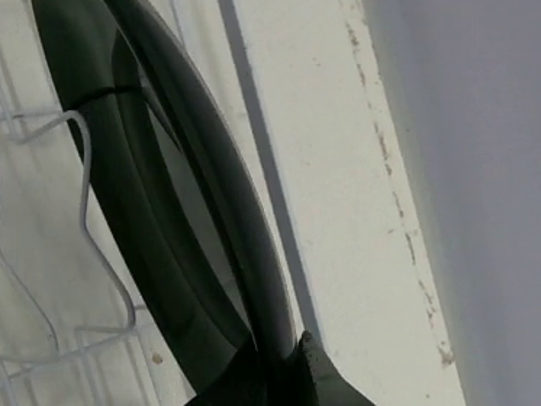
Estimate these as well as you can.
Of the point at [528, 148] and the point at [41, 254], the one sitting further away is the point at [528, 148].
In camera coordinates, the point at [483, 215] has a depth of 391 mm.
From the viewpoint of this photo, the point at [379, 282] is 377 mm away.
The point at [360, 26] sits 392 mm from the camera.
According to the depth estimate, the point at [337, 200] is 366 mm from the camera.
